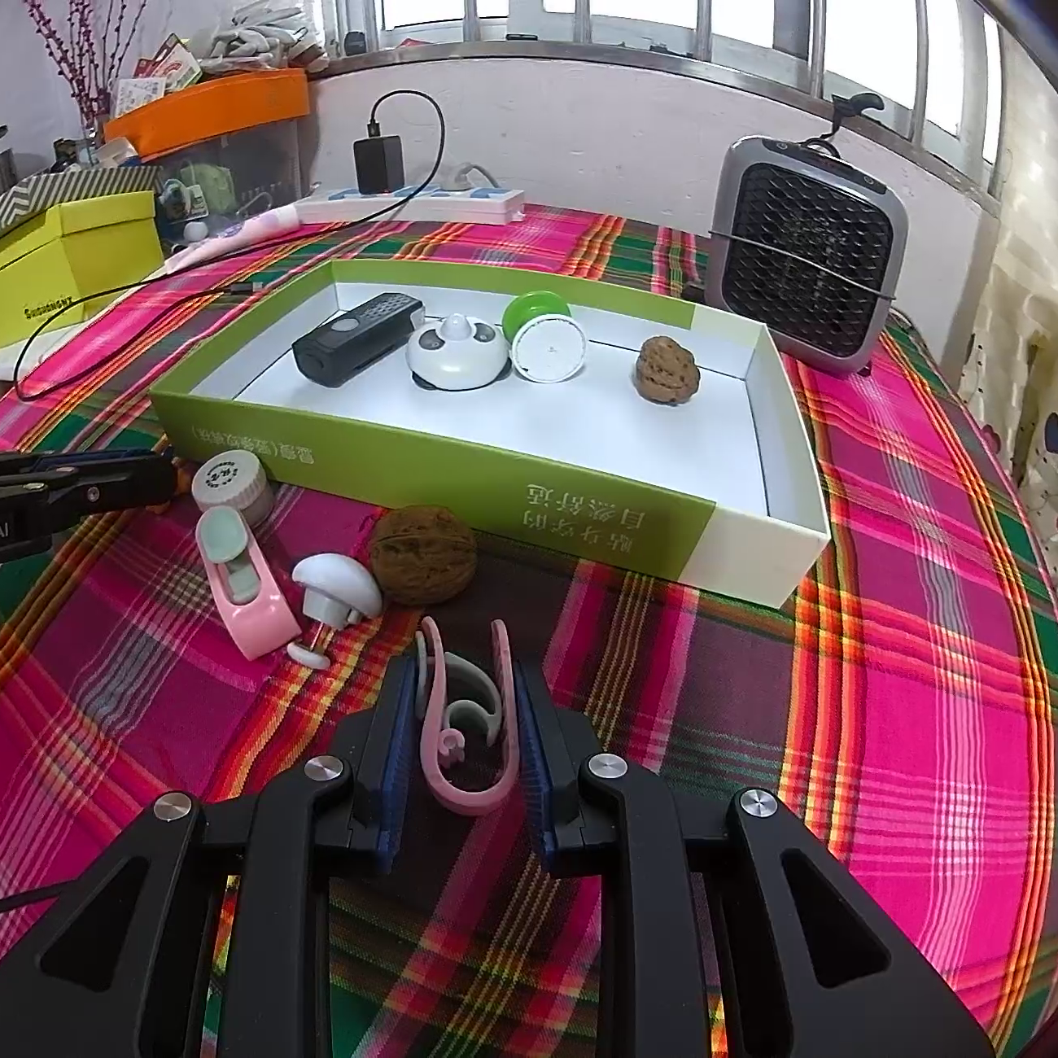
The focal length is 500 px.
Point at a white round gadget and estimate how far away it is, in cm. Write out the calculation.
Position in the image: (456, 351)
Edge pixels: (406, 358), (507, 346)
Span in the image = sqrt((507 - 406)^2 + (358 - 346)^2) = 102 px
Actual span: about 4.5 cm
Distance = focal length * actual span / span in the image = 500 * 4.5 / 102 = 22.1 cm
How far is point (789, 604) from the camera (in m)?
0.138
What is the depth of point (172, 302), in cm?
33.1
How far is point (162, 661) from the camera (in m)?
0.134
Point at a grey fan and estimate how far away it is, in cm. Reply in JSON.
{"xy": [807, 252], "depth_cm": 18.9}
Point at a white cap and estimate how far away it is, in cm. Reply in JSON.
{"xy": [229, 484], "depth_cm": 15.6}
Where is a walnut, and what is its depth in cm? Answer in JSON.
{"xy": [422, 553], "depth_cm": 13.3}
